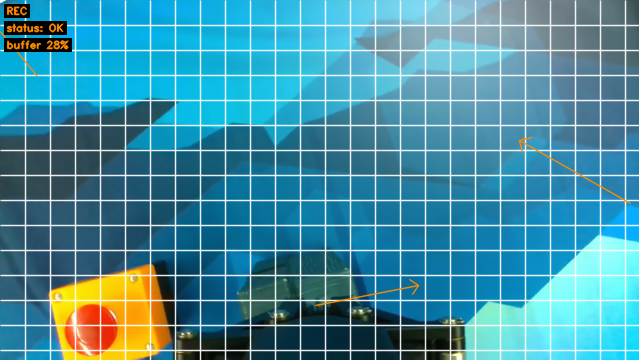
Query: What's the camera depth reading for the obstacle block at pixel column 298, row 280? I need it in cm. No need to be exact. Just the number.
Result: 30
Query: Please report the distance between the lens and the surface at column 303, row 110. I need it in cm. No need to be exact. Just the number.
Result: 45
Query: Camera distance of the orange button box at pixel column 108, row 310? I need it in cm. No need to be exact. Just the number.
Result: 36
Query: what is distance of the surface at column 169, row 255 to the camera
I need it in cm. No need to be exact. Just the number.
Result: 45
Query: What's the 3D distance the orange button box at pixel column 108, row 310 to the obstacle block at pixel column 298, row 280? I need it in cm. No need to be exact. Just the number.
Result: 17
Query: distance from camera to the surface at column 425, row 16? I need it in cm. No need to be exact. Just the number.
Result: 45
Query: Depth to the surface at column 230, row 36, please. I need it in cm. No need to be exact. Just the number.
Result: 45
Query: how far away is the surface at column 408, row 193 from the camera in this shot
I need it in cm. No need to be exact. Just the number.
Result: 45
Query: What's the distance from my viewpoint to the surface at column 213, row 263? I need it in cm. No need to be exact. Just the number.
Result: 45
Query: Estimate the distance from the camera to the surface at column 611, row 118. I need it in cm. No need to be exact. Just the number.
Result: 45
